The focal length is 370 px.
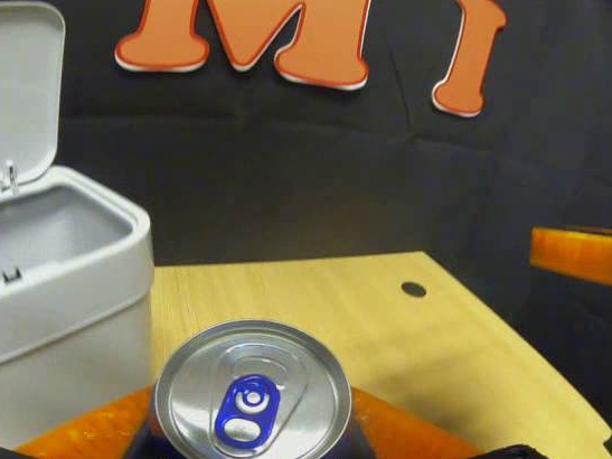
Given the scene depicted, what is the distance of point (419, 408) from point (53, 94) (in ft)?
2.071

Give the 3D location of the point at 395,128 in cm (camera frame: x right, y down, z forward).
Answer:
(16.4, -20.3, 60.5)

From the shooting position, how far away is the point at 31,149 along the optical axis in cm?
28.7

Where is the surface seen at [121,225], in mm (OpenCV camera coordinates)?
(-143, -4, 253)

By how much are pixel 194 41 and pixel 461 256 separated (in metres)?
0.818

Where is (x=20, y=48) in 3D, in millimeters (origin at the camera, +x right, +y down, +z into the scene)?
(-259, -205, 218)

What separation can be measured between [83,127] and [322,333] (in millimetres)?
502

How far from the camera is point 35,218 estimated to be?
30.9 cm

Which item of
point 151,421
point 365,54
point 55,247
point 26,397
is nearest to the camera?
point 151,421

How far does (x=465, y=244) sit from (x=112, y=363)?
2.776 ft

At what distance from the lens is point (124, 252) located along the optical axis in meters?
0.217

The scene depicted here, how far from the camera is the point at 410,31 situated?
500 millimetres

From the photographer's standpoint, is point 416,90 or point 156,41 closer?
point 156,41

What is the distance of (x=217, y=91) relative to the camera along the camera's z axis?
1.492 feet

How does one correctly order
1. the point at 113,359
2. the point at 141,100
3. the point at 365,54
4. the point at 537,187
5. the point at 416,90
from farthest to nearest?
the point at 537,187 → the point at 416,90 → the point at 365,54 → the point at 141,100 → the point at 113,359

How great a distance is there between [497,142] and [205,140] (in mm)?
630

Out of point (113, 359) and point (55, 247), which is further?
point (55, 247)

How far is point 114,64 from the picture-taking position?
0.374 metres

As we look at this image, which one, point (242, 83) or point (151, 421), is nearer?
point (151, 421)

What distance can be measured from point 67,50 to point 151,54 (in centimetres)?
11.6

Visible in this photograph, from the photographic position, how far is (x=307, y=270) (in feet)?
2.318

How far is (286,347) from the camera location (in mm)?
114

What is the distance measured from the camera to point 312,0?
412 mm
